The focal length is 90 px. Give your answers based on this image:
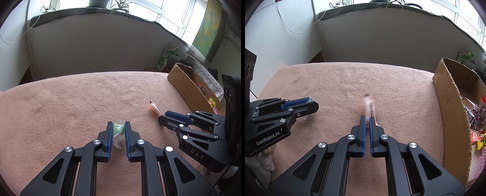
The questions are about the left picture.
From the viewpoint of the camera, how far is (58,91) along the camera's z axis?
5.85 inches

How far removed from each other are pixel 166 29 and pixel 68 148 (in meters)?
0.934

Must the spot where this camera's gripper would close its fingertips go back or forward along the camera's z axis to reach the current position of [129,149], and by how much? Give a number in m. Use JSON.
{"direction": "back", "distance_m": 0.057}

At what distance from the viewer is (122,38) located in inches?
21.35

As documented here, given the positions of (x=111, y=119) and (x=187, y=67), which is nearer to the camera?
(x=111, y=119)

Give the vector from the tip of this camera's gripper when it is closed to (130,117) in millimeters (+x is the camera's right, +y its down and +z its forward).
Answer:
(19, -6, 23)

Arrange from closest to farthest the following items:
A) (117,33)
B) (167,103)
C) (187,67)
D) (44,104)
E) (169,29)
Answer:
(44,104) < (167,103) < (187,67) < (117,33) < (169,29)

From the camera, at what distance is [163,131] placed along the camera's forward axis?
0.149 m

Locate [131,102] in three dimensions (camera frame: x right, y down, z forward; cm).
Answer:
(2.3, 0.5, 17.4)

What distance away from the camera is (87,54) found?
54.3 centimetres

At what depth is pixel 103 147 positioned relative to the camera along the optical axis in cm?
7.5

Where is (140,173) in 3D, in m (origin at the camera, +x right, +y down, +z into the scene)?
(0.030, 0.102, 0.096)

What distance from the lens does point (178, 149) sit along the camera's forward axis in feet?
0.424

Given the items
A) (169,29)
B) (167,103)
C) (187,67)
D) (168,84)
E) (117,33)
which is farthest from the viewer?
(169,29)

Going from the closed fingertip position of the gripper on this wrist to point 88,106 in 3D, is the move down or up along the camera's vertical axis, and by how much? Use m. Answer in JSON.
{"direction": "up", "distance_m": 0.025}

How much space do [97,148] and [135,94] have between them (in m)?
0.140

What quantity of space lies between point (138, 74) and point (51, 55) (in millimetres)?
557

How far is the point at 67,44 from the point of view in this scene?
16.83 inches

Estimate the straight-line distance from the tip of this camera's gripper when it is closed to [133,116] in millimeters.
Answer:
37

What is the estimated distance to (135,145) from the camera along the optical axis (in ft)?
0.252

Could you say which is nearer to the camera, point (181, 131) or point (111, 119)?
point (181, 131)

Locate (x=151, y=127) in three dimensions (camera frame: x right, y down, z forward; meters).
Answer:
(0.058, 0.047, 0.150)

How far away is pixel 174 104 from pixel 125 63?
62.1 cm

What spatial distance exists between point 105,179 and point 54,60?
0.664 m

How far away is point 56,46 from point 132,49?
0.548m

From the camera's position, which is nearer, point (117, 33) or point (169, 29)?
point (117, 33)

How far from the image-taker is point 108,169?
95 mm
